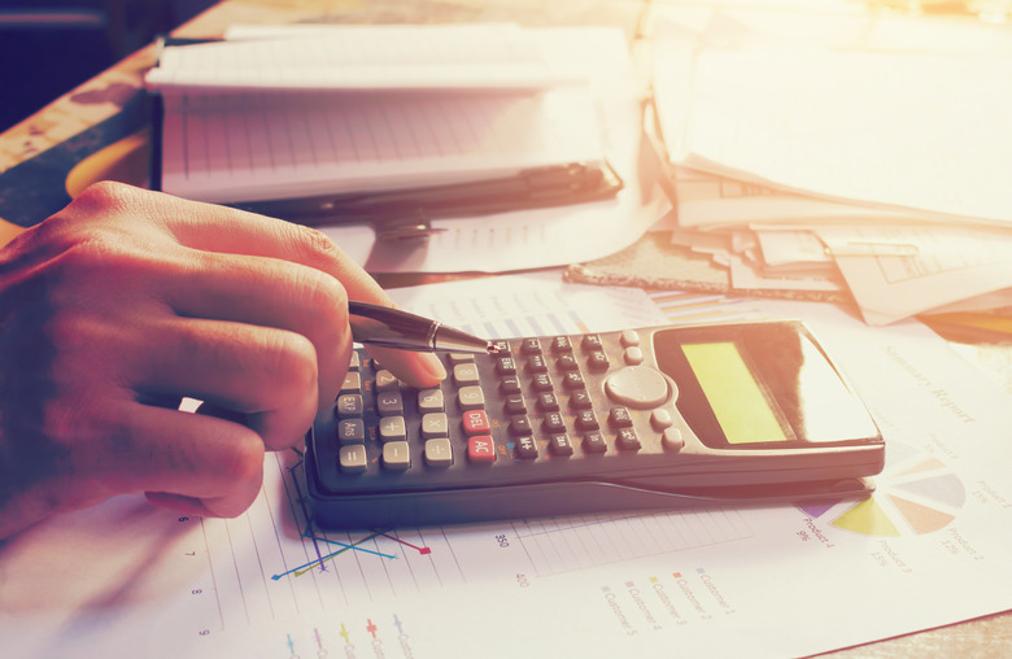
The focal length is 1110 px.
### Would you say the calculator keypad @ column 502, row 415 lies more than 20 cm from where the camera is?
yes

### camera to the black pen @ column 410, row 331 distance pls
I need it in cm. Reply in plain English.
The depth is 29.7 cm.

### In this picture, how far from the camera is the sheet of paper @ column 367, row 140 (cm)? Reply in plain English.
About 41.8 cm from the camera.

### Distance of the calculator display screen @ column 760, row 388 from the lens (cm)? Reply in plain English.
About 32.1 cm from the camera.

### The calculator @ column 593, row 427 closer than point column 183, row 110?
yes

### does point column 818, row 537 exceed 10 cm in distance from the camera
yes

